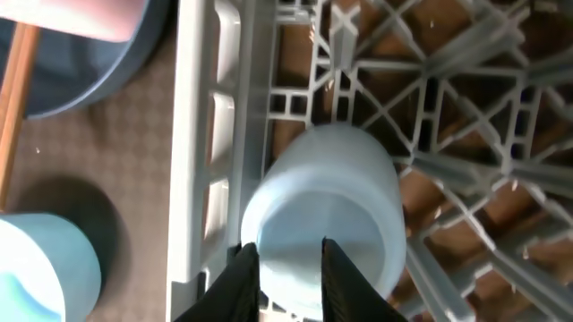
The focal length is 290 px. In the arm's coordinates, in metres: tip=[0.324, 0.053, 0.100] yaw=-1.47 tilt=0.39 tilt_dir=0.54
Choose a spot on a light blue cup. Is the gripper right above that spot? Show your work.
Light blue cup: at (323, 206)
Spot straight below the gripper: (284, 262)
Gap right in the image ~ 0.012 m
Gap up in the image ~ 0.020 m
Image right, in the arm's axes = (cos(yaw), sin(yaw)) = (cos(-1.47), sin(-1.47)) = (0.101, -0.995)
Image up, in the arm's axes = (-sin(yaw), cos(yaw)) = (0.995, 0.101)
Move = gap right * image right + gap up * image up = 0.012 * (0.101, -0.995) + 0.020 * (0.995, 0.101) = (0.021, -0.010) m
Target = tip + move = (0.324, 0.053) + (0.021, -0.010) = (0.345, 0.043) m
Length of the move = sqrt(0.021**2 + (-0.010)**2) = 0.023 m
Lined up (within 0.02 m)? 0.023 >= 0.02, so no
